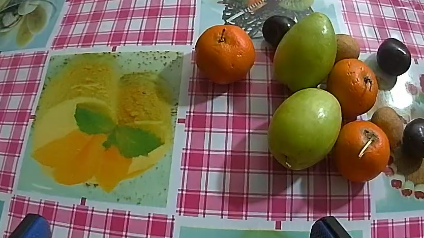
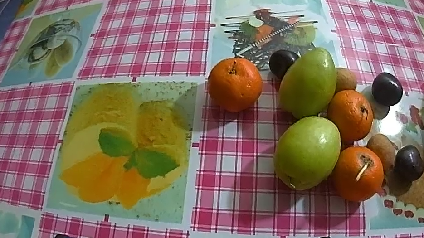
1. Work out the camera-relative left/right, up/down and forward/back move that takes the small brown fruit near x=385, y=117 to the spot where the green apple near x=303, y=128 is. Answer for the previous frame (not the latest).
left by 6.6 centimeters / down by 0.7 centimeters / back by 1.1 centimeters
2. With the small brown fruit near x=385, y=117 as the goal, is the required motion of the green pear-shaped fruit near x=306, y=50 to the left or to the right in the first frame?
right
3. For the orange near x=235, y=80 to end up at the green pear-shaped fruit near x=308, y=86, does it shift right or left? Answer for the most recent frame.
right
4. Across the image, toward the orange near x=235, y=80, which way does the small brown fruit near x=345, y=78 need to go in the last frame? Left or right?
left
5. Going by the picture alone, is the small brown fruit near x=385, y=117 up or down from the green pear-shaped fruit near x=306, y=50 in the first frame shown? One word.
down
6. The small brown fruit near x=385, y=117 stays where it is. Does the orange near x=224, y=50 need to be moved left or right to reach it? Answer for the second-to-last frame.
right
